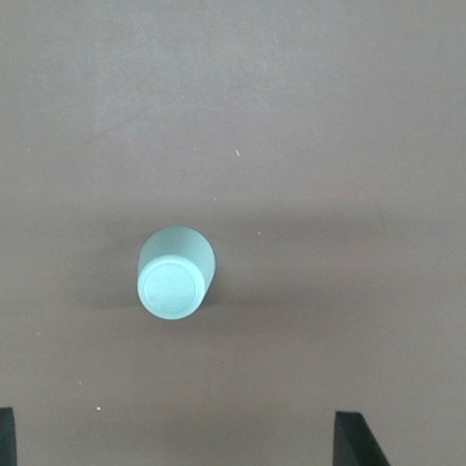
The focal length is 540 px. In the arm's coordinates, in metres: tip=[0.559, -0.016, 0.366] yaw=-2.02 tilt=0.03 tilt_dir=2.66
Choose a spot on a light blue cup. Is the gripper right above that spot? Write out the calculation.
Light blue cup: at (177, 260)
Where the gripper would land: (201, 234)
Offset right in the image ≈ -0.019 m
Offset up in the image ≈ -0.009 m
Image right, in the arm's axes = (cos(yaw), sin(yaw)) = (cos(-2.02), sin(-2.02)) = (-0.434, -0.901)
Image up, in the arm's axes = (-sin(yaw), cos(yaw)) = (0.901, -0.434)
Move = offset right · image right + offset up · image up = -0.019 · (-0.434, -0.901) + (-0.009) · (0.901, -0.434) = (0.000, 0.021) m
Target = tip + move = (0.559, -0.016) + (0.000, 0.021) = (0.559, 0.005) m
Distance to move = √(0.000² + 0.021²) = 0.021 m
Lined up (within 0.02 m)? 0.021 ≥ 0.02, so no
